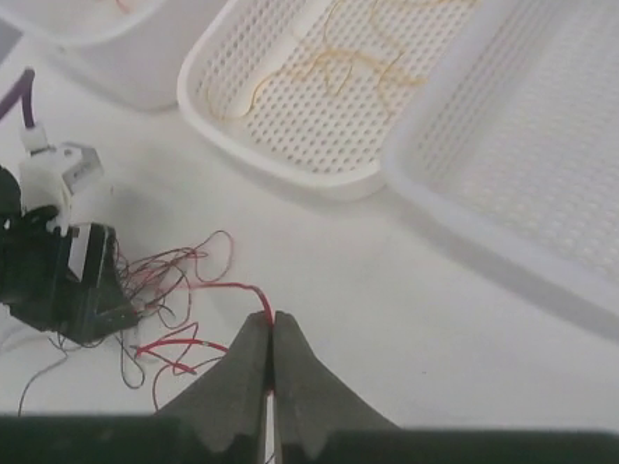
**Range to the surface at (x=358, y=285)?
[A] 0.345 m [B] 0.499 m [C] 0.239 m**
[B] 0.499 m

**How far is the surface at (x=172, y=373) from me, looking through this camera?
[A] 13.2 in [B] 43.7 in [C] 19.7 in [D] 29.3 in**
[C] 19.7 in

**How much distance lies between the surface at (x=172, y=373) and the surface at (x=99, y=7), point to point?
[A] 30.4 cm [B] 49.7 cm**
[B] 49.7 cm

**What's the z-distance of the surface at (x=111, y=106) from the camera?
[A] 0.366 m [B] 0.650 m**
[B] 0.650 m

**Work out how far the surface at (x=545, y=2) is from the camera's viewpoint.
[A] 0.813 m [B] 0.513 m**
[B] 0.513 m

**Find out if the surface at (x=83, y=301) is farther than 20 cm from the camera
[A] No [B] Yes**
[B] Yes

